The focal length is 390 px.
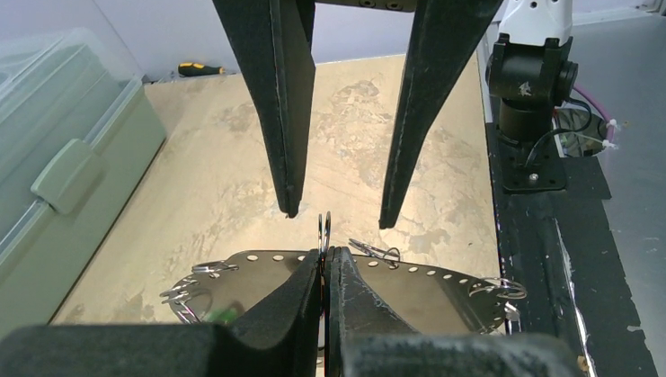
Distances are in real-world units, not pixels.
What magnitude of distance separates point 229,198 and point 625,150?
0.52m

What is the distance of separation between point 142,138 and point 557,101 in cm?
60.8

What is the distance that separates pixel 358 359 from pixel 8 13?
34.07 inches

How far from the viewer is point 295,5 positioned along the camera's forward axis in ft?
0.33

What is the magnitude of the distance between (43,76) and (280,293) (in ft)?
1.91

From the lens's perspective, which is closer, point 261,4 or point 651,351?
point 261,4

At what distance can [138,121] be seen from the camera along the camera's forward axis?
0.64 m

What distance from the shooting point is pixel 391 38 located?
73.5cm

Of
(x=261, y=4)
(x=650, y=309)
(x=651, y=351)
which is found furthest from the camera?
(x=650, y=309)

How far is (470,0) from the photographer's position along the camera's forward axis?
0.270 feet

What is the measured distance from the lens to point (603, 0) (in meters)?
0.62

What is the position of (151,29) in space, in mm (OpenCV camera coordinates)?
(-385, -338, 834)

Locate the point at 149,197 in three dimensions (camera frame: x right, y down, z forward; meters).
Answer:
(-0.288, 0.014, 0.619)

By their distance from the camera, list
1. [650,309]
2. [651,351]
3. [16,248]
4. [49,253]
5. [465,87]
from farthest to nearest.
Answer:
1. [465,87]
2. [49,253]
3. [16,248]
4. [650,309]
5. [651,351]

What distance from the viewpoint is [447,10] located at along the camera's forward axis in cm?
8.4

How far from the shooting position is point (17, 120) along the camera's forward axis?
0.48m

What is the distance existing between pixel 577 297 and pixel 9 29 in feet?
2.92

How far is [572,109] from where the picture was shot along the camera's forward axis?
19.57 inches

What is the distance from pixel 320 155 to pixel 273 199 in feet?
0.32

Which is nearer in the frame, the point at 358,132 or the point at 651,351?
the point at 651,351

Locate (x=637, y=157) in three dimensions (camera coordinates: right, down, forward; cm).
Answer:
(35.9, -3.6, 43.4)

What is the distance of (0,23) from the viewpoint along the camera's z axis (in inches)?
25.09

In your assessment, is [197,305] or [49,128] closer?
[197,305]
